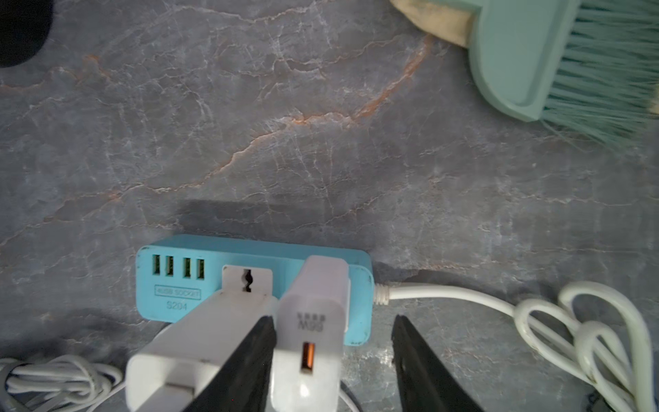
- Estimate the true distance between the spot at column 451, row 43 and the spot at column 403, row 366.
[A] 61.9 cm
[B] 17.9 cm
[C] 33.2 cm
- [B] 17.9 cm
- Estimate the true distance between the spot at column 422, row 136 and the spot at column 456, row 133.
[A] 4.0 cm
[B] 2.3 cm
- [B] 2.3 cm
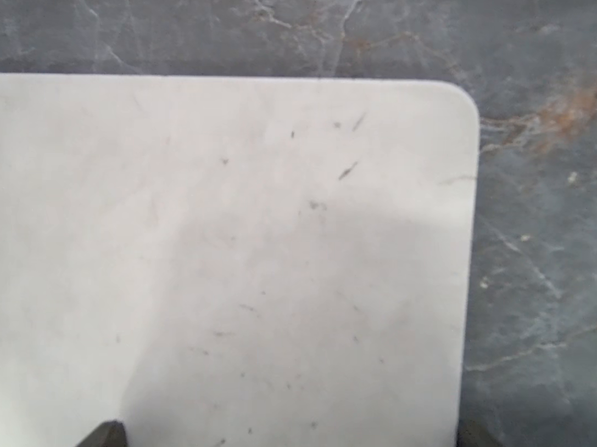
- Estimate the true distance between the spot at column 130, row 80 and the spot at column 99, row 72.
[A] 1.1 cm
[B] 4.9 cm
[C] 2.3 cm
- [C] 2.3 cm
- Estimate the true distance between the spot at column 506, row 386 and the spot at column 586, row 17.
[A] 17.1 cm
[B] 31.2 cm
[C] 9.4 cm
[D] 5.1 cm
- [C] 9.4 cm
